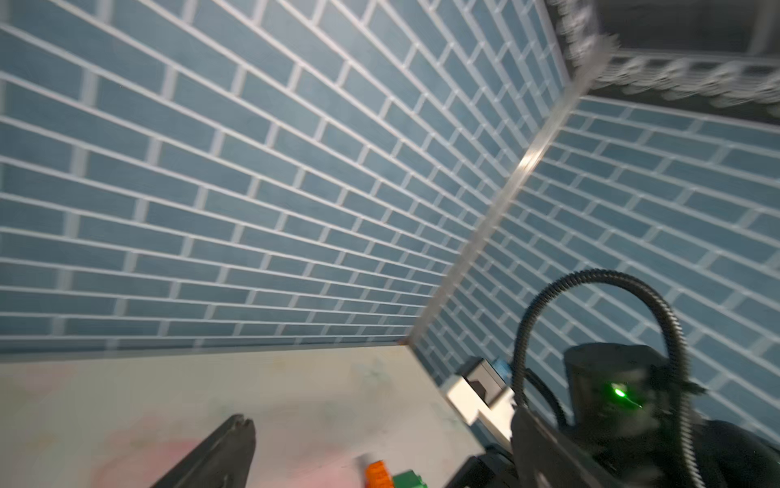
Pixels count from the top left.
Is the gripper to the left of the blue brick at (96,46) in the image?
no

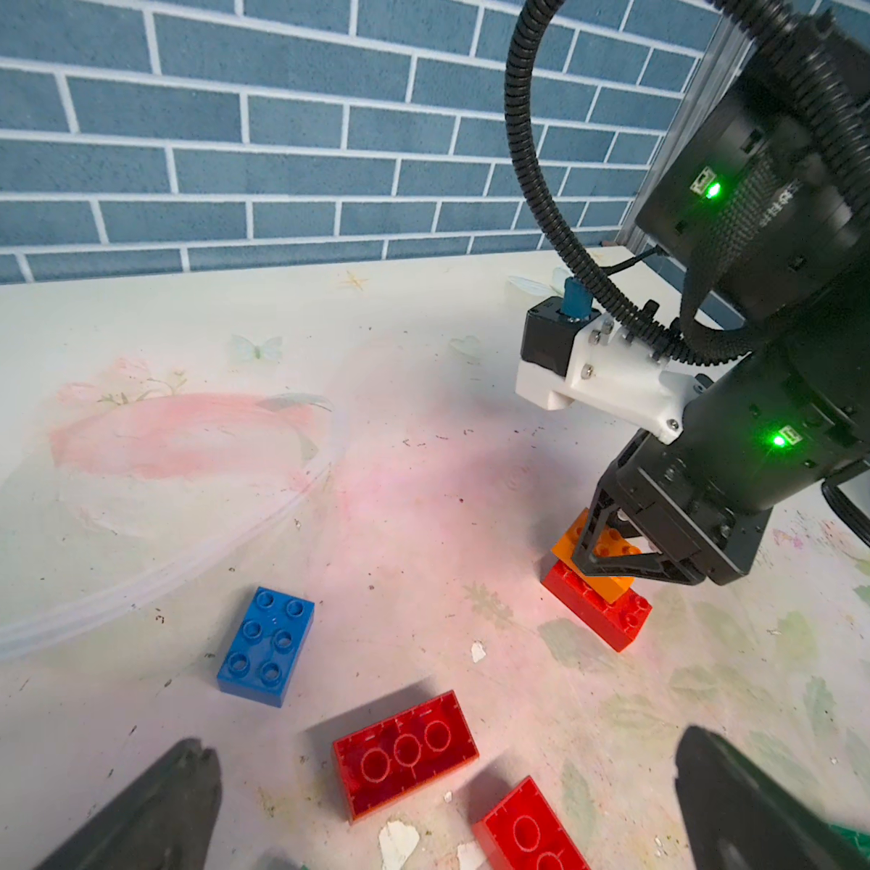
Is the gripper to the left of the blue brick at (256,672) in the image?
no

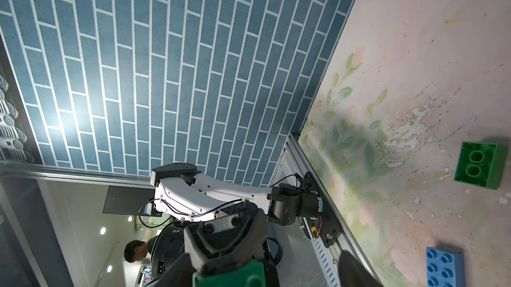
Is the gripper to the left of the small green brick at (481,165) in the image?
yes

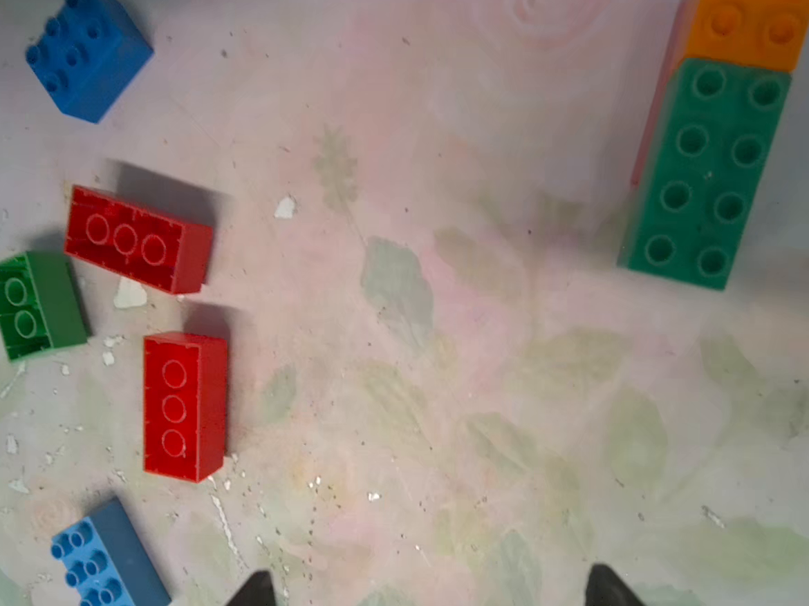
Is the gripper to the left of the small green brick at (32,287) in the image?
no

